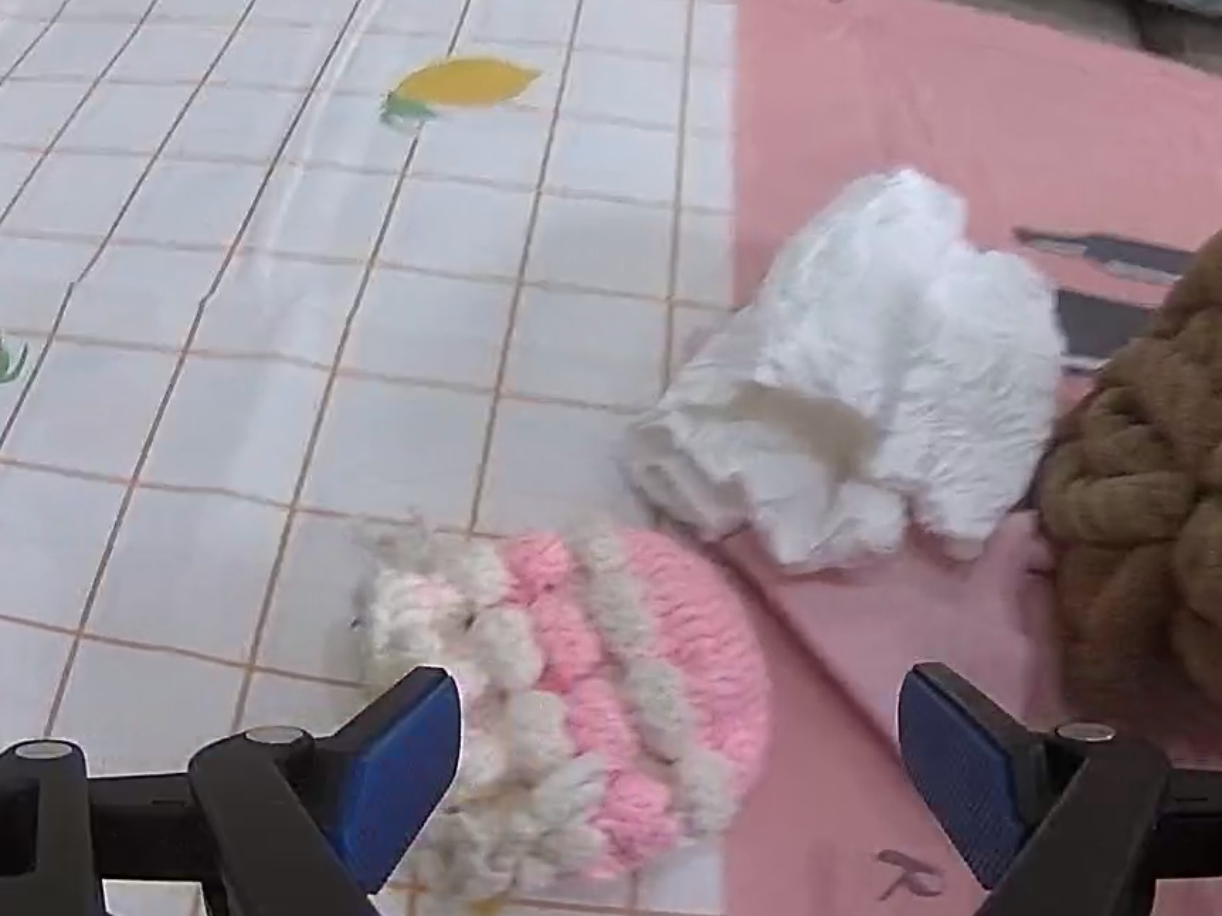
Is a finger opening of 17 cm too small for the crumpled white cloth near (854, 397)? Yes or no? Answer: no
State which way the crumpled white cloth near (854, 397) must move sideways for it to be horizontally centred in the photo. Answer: left
